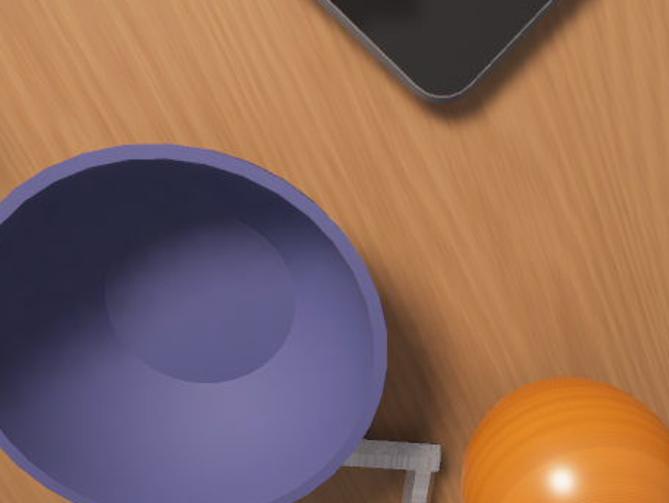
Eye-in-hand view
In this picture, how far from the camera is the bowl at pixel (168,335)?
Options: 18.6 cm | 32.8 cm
18.6 cm
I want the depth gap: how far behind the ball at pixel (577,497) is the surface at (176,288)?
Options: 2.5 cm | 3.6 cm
3.6 cm
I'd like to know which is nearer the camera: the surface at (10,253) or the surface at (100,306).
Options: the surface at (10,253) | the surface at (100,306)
the surface at (10,253)
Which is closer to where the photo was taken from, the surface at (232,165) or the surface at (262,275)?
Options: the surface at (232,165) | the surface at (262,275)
the surface at (232,165)
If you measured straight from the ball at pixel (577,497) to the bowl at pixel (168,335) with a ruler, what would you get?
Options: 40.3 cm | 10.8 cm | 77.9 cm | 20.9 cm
10.8 cm
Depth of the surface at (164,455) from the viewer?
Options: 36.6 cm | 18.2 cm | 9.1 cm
18.2 cm
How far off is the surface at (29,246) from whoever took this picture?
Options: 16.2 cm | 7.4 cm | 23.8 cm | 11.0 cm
16.2 cm
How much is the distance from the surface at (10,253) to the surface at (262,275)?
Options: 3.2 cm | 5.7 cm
5.7 cm
